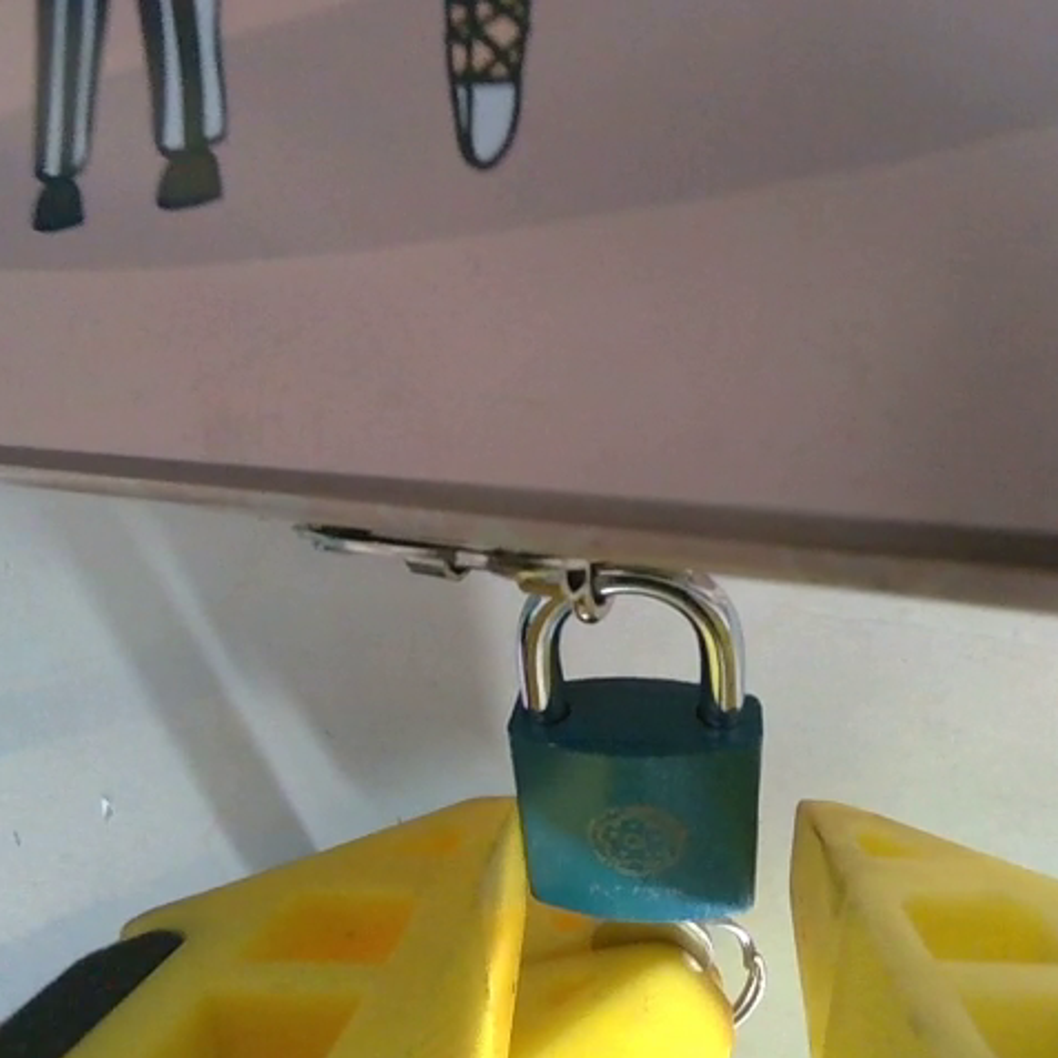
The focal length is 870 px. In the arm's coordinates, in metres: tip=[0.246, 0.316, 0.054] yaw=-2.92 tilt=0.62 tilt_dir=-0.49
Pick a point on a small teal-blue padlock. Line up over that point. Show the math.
Small teal-blue padlock: at (635, 799)
Spot straight below the gripper: (660, 843)
Gap right in the picture ≈ 0.002 m
Gap up in the picture ≈ 0.008 m
Picture right, in the arm's axes = (cos(yaw), sin(yaw)) = (cos(-2.92), sin(-2.92)) = (-0.976, -0.220)
Picture up, in the arm's axes = (-sin(yaw), cos(yaw)) = (0.220, -0.976)
Move = gap right × picture right + gap up × picture up = 0.002 × (-0.976, -0.220) + 0.008 × (0.220, -0.976) = (0.000, -0.008) m
Goal = tip + move = (0.246, 0.316) + (0.000, -0.008) = (0.246, 0.308) m
Distance to move = √(0.000² + (-0.008)²) = 0.008 m
Lined up already (within 0.02 m)? 0.008 < 0.02, so yes
